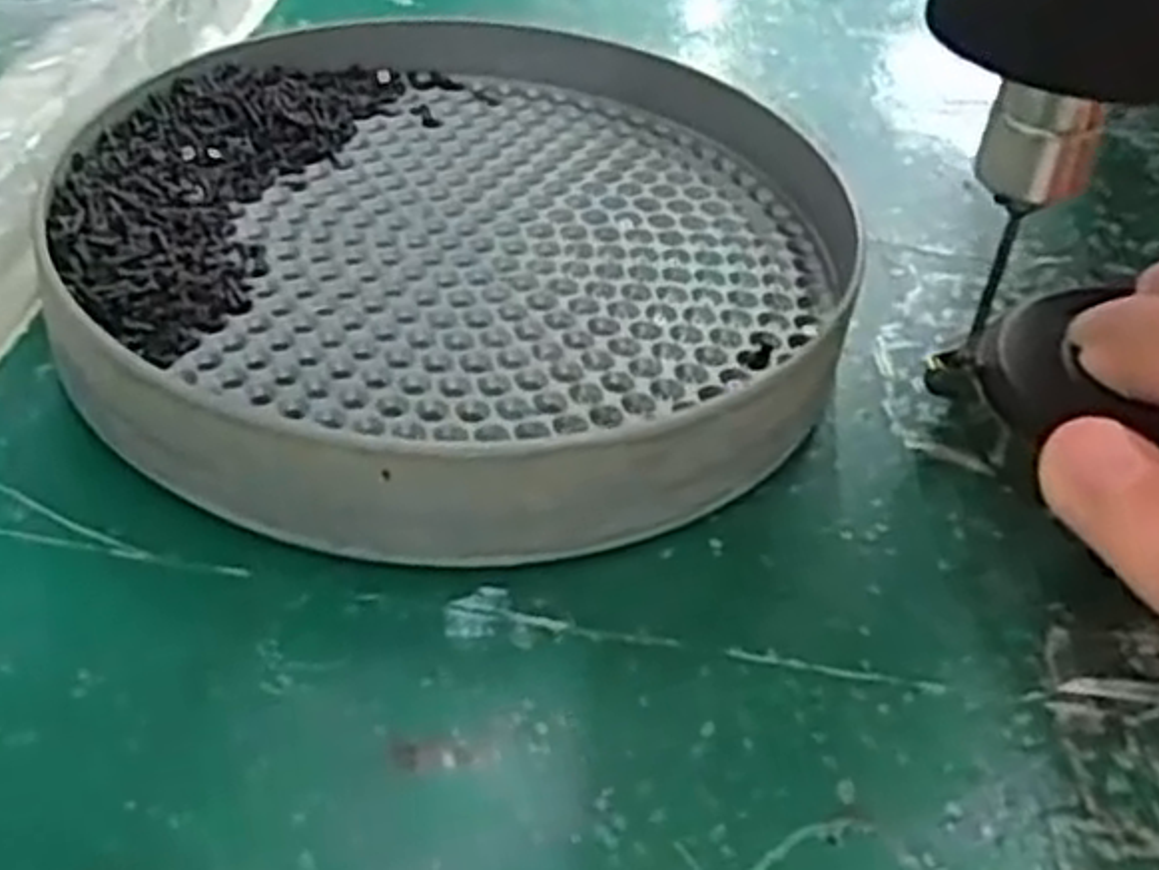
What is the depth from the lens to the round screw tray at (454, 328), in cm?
19.2
